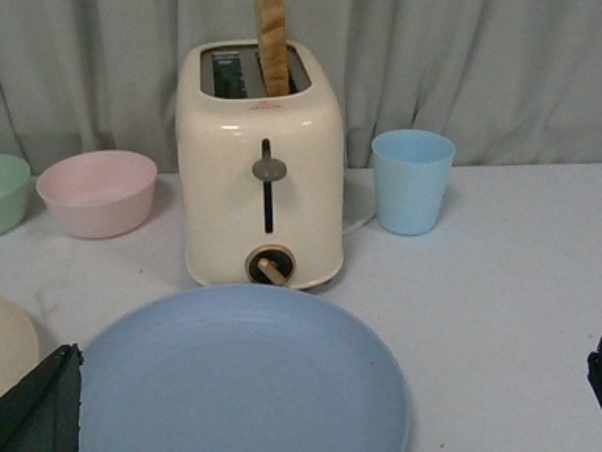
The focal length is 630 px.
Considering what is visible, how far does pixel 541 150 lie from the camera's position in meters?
0.723

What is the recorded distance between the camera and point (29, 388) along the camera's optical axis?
0.274 feet

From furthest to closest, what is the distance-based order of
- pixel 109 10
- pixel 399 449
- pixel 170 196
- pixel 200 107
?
pixel 170 196
pixel 109 10
pixel 200 107
pixel 399 449

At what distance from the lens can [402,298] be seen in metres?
0.531

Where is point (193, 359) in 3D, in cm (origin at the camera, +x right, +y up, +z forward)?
(-7.9, -9.7, 45.5)

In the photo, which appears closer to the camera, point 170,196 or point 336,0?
point 336,0

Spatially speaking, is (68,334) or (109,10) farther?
(109,10)

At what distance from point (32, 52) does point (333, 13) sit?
300 mm

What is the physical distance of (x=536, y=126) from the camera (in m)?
0.701

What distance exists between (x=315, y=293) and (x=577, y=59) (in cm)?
37.3

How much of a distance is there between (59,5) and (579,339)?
0.529 meters

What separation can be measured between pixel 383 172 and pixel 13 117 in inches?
15.47

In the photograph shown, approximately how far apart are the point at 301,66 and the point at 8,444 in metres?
0.488

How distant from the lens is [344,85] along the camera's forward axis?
2.066 feet

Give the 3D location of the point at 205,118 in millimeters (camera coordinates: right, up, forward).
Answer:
(-69, 77, 447)

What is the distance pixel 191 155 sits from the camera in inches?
18.00

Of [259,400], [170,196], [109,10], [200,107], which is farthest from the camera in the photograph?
[170,196]

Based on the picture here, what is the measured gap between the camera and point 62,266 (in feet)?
1.834

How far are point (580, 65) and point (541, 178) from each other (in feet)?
0.415

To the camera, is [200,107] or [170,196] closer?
[200,107]

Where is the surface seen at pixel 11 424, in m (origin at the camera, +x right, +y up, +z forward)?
(-0.036, -0.025, 0.077)

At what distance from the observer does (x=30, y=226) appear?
0.614 metres

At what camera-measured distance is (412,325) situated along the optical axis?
0.502 m
